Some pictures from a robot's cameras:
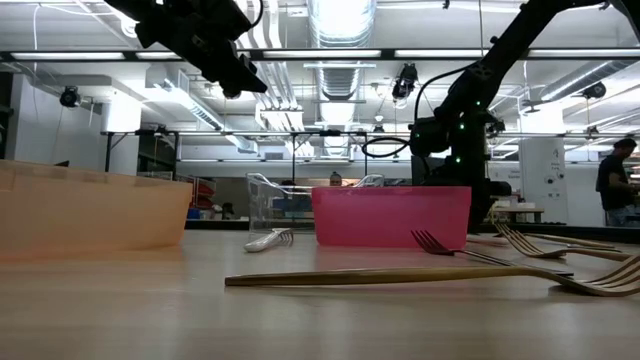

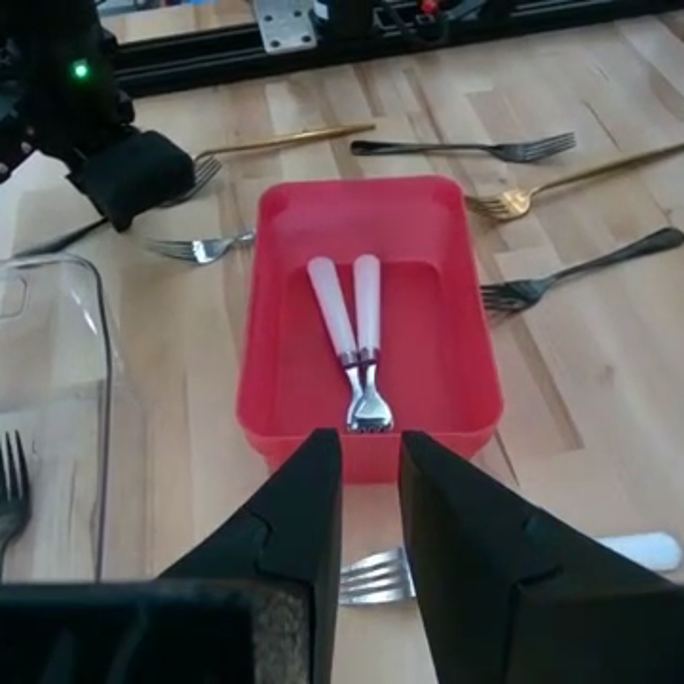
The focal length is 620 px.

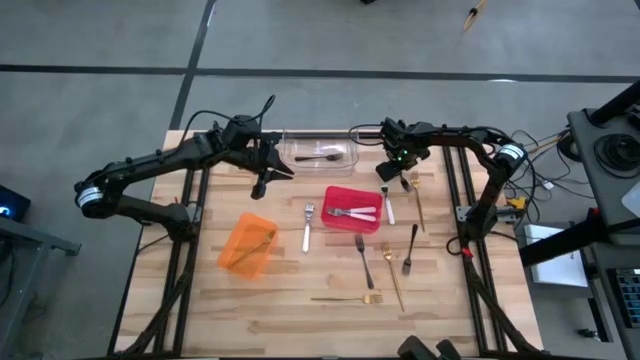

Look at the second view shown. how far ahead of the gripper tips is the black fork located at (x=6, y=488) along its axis approx. 201 millimeters
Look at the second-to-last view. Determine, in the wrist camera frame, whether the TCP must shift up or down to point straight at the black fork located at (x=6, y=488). down
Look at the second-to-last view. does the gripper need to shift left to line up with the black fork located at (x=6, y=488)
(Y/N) Y
